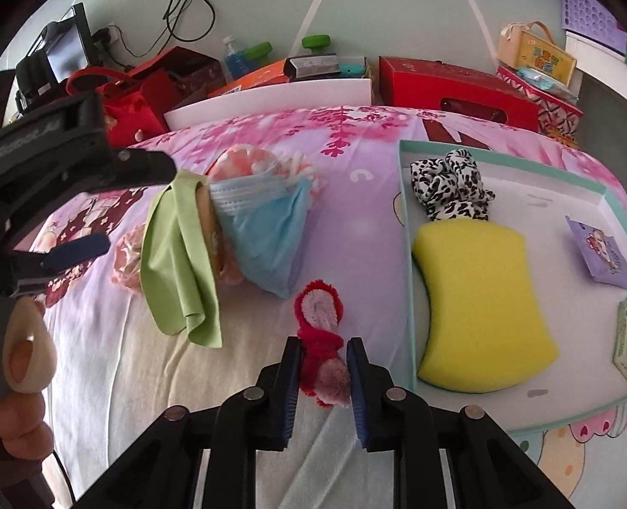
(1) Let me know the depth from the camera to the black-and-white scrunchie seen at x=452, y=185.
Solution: approx. 15.5 cm
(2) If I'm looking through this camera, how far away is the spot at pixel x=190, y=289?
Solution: approx. 11.6 cm
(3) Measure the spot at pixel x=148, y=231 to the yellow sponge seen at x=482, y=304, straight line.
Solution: approx. 21.4 cm
